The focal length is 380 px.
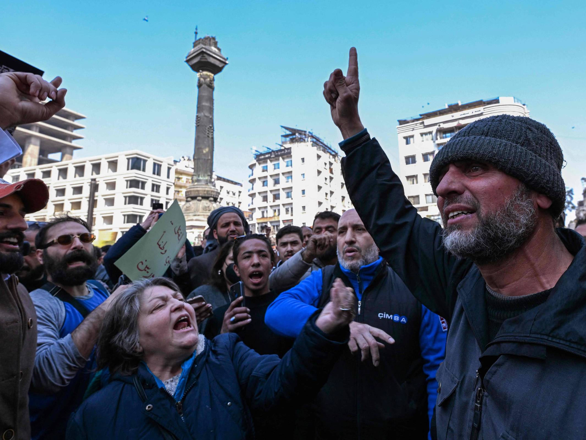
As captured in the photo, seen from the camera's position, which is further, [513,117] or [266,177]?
[266,177]

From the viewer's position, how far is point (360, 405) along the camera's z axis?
231 centimetres

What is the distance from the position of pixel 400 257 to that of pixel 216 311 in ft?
6.26

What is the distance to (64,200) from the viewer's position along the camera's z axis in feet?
226

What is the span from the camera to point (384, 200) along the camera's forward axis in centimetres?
204

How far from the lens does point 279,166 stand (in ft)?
230

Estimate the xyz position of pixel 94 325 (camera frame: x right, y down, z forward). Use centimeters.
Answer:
(-130, 69, 252)

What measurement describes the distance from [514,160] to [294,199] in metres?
64.8

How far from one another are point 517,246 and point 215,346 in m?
1.79

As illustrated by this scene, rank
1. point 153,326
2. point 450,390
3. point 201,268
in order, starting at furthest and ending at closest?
1. point 201,268
2. point 153,326
3. point 450,390

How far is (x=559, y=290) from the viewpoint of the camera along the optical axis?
3.89ft

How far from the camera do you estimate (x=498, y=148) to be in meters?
1.43

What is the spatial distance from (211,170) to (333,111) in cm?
1728

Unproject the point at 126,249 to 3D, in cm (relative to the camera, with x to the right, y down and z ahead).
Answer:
(-179, 32, 413)

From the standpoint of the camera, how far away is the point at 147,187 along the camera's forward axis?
66.9m

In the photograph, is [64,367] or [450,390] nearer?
[450,390]

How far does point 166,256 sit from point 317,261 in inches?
66.5

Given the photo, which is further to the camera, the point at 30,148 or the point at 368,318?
the point at 30,148

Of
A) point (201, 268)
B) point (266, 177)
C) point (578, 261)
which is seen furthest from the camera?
point (266, 177)

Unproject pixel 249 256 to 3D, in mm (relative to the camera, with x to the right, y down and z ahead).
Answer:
(-397, 330, 3446)

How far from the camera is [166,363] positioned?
225 centimetres

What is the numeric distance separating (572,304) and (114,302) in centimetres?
244

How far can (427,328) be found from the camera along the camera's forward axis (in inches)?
96.2
